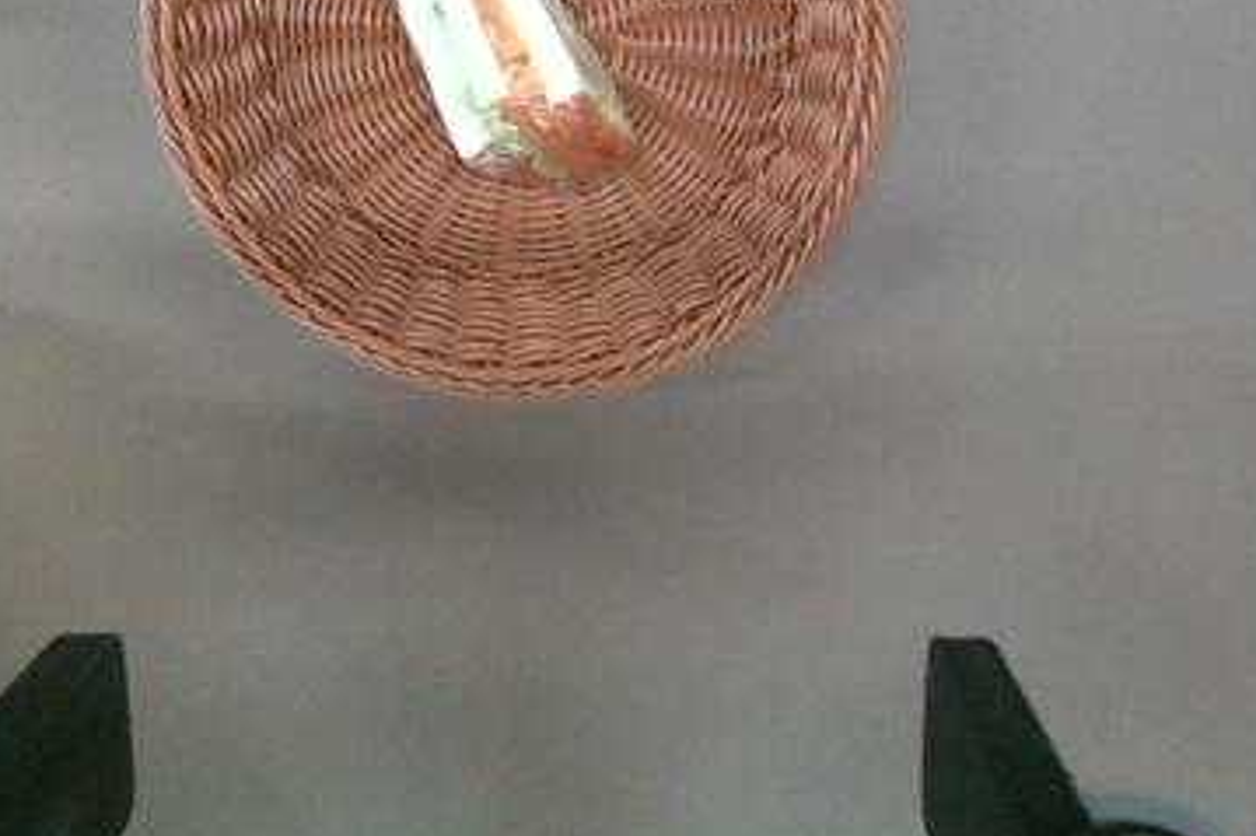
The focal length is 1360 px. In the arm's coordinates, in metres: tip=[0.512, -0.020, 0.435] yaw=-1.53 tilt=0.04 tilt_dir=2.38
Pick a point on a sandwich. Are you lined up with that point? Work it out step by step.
Sandwich: at (495, 15)
Going straight down, the gripper lands at: (634, 154)
Offset right in the picture ≈ -0.045 m
Offset up in the picture ≈ 0.063 m
Picture right, in the arm's axes = (cos(yaw), sin(yaw)) = (cos(-1.53), sin(-1.53)) = (0.041, -0.999)
Picture up, in the arm's axes = (-sin(yaw), cos(yaw)) = (0.999, 0.041)
Move = offset right × picture right + offset up × picture up = -0.045 × (0.041, -0.999) + 0.063 × (0.999, 0.041) = (0.061, 0.048) m
Goal = tip + move = (0.512, -0.020) + (0.061, 0.048) = (0.573, 0.028) m
Distance to move = √(0.061² + 0.048²) = 0.078 m
Lined up (within 0.02 m)? 0.078 ≥ 0.02, so no
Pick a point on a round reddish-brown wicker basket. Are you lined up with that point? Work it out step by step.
Round reddish-brown wicker basket: at (264, 120)
Going straight down, the gripper lands at: (634, 154)
Offset right in the picture ≈ -0.156 m
Offset up in the picture ≈ 0.016 m
Picture right, in the arm's axes = (cos(yaw), sin(yaw)) = (cos(-1.53), sin(-1.53)) = (0.041, -0.999)
Picture up, in the arm's axes = (-sin(yaw), cos(yaw)) = (0.999, 0.041)
Move = offset right × picture right + offset up × picture up = -0.156 × (0.041, -0.999) + 0.016 × (0.999, 0.041) = (0.010, 0.157) m
Goal = tip + move = (0.512, -0.020) + (0.010, 0.157) = (0.522, 0.137) m
Distance to move = √(0.010² + 0.157²) = 0.157 m
Lined up (within 0.02 m)? 0.157 ≥ 0.02, so no
